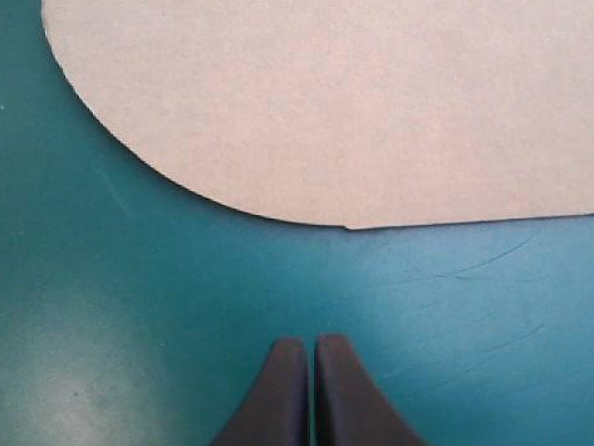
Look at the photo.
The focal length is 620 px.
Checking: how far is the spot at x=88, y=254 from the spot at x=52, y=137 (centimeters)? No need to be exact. Roughly 4 centimeters.
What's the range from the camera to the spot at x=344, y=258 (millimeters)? Somewhere near 184 millimeters.
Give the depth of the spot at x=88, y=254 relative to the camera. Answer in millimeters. Maybe 182 millimeters.
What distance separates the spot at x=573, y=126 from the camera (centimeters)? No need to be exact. Its depth is about 18 centimeters.
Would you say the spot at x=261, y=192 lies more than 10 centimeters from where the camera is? yes
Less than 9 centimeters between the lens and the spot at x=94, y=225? no
